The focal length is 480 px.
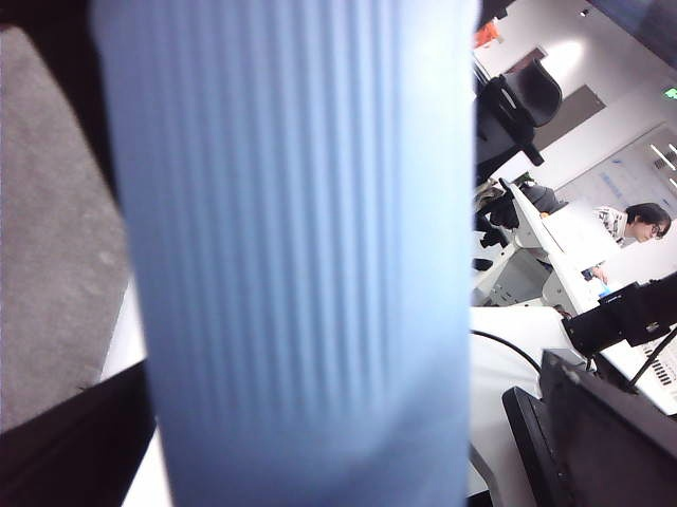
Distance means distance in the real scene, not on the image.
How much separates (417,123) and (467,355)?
0.148ft

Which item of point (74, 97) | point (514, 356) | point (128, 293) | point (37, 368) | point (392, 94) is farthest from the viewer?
point (514, 356)

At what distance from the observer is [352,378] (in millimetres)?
73

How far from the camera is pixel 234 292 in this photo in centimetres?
6.8

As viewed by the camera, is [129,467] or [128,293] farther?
[128,293]

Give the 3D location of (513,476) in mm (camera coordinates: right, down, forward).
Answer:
(182, 253, 545)

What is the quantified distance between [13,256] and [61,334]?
0.059 metres

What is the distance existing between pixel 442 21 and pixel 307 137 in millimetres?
25

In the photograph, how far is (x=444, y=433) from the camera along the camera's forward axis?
0.292 feet

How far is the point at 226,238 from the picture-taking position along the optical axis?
0.066m

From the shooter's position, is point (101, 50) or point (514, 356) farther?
point (514, 356)

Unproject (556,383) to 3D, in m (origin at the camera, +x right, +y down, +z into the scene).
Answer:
(0.046, 0.029, 0.107)

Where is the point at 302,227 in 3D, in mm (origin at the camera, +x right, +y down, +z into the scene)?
(-7, -3, 66)

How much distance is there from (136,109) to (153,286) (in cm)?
2.5

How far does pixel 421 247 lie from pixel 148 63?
0.147 feet

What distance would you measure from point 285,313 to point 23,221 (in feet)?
1.083

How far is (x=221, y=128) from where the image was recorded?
2.46 inches

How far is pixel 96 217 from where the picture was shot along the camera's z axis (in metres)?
0.368

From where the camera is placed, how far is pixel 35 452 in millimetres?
76

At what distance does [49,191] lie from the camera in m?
0.349

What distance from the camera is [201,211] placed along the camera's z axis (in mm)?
66

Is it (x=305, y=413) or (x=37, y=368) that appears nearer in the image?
(x=305, y=413)

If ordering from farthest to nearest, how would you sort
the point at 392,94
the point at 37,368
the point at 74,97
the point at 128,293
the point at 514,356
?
the point at 514,356, the point at 128,293, the point at 37,368, the point at 74,97, the point at 392,94
